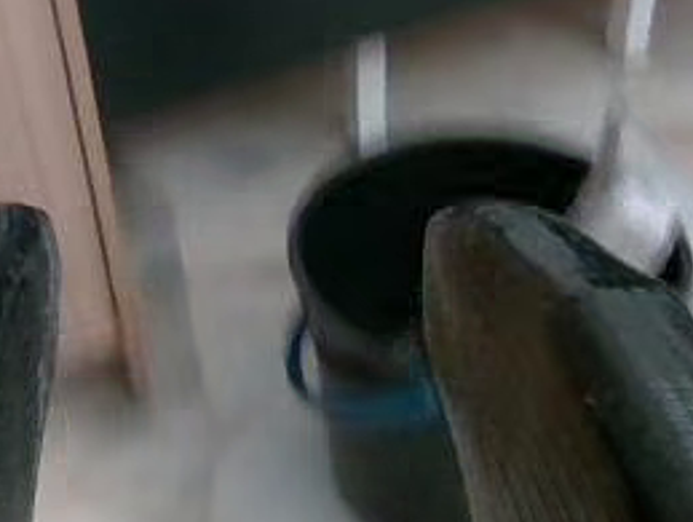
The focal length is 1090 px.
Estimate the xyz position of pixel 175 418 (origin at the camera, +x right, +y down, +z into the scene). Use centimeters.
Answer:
(-17.2, 15.7, 108.4)

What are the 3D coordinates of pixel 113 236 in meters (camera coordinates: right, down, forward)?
(-0.213, -0.022, 0.975)

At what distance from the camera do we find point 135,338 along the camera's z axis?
41.99 inches

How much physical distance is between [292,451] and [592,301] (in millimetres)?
1001

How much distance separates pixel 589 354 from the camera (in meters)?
0.07

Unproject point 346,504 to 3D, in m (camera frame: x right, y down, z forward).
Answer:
(-0.004, 0.219, 1.019)

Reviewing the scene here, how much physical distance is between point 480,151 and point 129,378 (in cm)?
41.6

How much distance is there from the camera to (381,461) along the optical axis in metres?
0.92

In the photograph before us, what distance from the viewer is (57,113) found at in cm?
86.1

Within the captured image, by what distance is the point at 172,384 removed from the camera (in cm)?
111.6

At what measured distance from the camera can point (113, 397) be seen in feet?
3.61

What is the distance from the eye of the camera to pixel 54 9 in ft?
2.63

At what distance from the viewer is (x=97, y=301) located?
39.90 inches

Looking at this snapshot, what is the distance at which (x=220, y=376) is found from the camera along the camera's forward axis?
3.699 feet
